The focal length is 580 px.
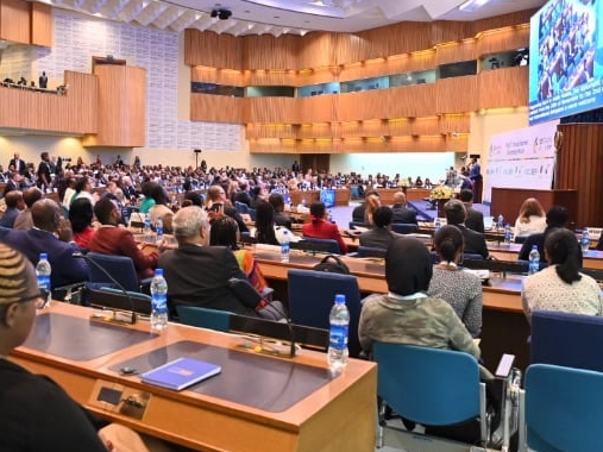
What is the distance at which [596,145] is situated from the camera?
9400mm

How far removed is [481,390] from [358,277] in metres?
1.86

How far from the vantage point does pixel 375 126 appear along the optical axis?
24.7m

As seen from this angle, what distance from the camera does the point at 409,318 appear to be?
8.51 ft

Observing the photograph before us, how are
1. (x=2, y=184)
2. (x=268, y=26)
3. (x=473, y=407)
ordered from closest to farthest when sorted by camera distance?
1. (x=473, y=407)
2. (x=2, y=184)
3. (x=268, y=26)

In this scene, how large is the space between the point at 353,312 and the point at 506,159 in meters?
9.05

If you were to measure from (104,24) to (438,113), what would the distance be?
1329cm

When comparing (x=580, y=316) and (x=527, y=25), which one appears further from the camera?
(x=527, y=25)

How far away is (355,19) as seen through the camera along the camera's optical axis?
22.5 m

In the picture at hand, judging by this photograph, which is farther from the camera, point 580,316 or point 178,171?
point 178,171

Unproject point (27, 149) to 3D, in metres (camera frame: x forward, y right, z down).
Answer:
(20.29, -9.97, -2.79)

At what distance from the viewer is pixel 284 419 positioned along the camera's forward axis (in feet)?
5.33

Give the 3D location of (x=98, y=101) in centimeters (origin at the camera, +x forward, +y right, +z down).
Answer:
(2158, -784, -478)

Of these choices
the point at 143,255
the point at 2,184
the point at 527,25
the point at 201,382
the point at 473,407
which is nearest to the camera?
the point at 201,382

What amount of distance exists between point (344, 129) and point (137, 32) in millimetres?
9756

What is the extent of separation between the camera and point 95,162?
66.3 ft

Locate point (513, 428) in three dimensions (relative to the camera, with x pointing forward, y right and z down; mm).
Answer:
(2577, 884, 850)

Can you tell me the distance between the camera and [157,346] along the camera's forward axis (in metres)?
2.23

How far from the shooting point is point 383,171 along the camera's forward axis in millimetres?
25773

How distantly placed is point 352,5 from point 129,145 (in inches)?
854

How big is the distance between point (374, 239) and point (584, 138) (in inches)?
224

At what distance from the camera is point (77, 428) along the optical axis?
1.28 metres

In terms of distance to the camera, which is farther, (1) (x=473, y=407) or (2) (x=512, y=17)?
(2) (x=512, y=17)
